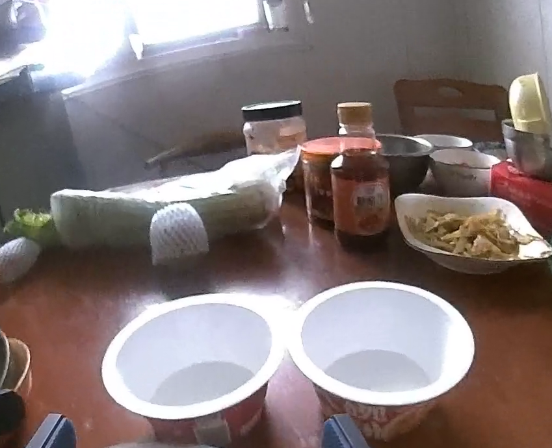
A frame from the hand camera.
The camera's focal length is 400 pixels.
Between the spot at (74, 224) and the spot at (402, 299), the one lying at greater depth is the spot at (74, 224).
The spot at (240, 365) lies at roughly 26.4 cm from the camera.
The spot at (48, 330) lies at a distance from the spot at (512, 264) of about 45.8 cm.
